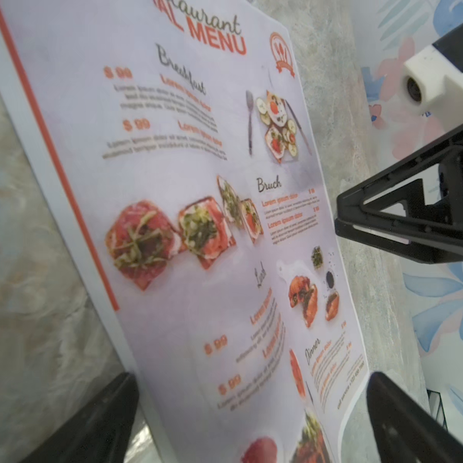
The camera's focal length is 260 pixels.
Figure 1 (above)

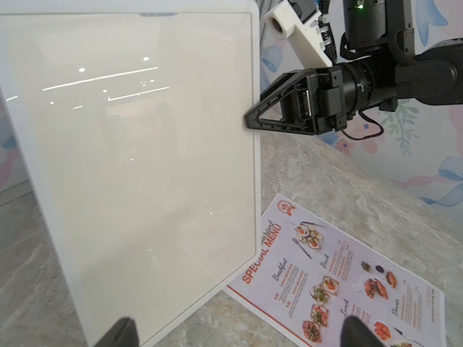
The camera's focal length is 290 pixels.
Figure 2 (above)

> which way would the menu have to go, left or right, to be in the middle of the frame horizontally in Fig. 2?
Left
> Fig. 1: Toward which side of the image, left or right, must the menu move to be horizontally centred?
Right
